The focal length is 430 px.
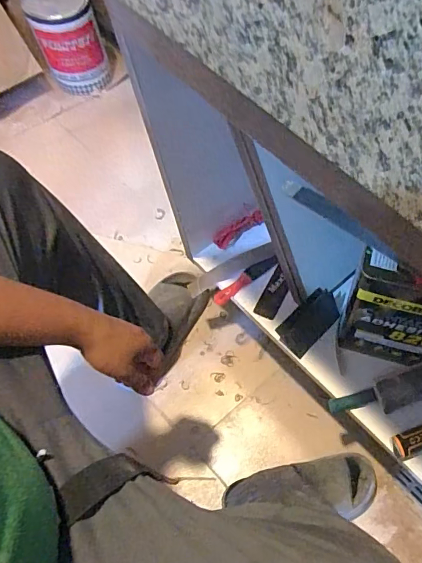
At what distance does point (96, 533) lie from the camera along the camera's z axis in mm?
355

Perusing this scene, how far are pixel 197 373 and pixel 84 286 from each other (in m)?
0.336

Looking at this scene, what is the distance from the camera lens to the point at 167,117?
67.7cm

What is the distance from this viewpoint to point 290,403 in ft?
2.830

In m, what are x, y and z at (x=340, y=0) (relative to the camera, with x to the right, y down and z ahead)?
(0.070, -0.138, 0.231)

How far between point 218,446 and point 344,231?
491mm

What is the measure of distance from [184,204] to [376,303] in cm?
39.5

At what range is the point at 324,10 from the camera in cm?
24.2

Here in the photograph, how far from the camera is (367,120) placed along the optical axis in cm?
25.6

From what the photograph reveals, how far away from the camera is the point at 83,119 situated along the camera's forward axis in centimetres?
147.5

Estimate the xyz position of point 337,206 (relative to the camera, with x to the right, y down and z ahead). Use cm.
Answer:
(18.6, -9.9, 60.0)

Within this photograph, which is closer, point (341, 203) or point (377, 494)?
point (341, 203)

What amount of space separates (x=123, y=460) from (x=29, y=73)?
1310mm

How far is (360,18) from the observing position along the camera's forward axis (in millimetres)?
225

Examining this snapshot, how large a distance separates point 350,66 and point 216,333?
0.763 meters

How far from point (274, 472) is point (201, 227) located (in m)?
0.465

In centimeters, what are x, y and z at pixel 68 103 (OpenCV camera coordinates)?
(-38.3, -50.4, 150.7)

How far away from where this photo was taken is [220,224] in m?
0.850

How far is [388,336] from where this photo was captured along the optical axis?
63.6 centimetres
